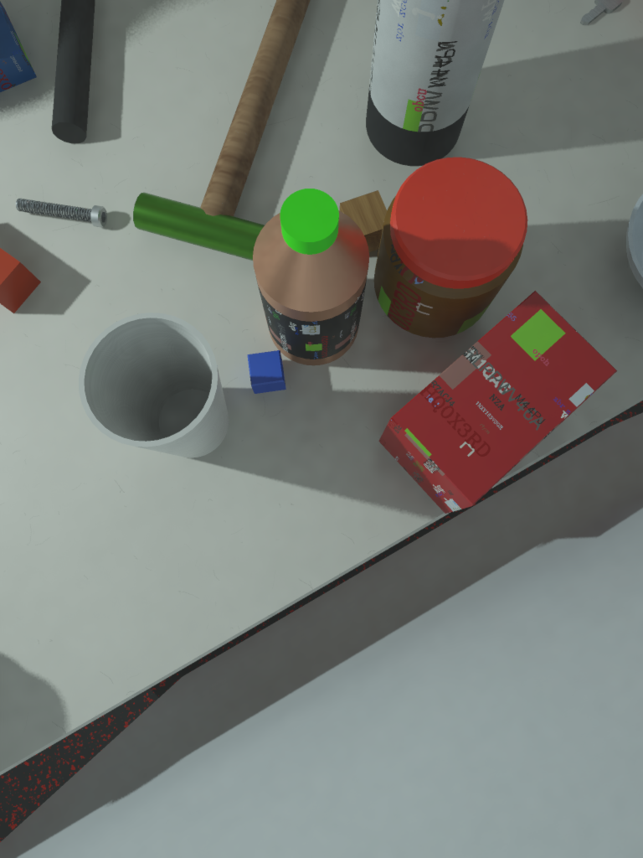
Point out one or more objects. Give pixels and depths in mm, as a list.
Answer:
- hammer (234, 154): 450 mm
- bottle (311, 277): 329 mm

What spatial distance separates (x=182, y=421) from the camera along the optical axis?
0.432 metres

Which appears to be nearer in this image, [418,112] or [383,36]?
[383,36]

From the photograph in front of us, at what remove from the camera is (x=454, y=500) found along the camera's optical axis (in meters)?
0.373

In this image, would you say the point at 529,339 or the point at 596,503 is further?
the point at 596,503

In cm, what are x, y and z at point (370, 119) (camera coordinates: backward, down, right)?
(-46.2, -23.6, 3.7)

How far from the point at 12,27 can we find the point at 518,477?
1.138 meters

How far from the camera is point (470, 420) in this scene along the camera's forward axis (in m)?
0.355

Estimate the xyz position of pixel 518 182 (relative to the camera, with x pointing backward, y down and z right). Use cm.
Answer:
(-47.3, -19.3, 15.4)

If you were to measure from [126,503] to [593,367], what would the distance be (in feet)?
1.044

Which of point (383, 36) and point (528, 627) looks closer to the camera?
point (528, 627)

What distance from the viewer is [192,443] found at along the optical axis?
0.358m

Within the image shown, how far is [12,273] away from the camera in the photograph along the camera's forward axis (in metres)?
0.426

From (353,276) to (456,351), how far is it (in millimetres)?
137

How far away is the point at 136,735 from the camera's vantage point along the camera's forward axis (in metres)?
0.727

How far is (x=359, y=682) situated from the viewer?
0.369 meters

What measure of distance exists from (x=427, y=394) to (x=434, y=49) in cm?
20.9

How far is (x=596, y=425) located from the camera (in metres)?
0.436
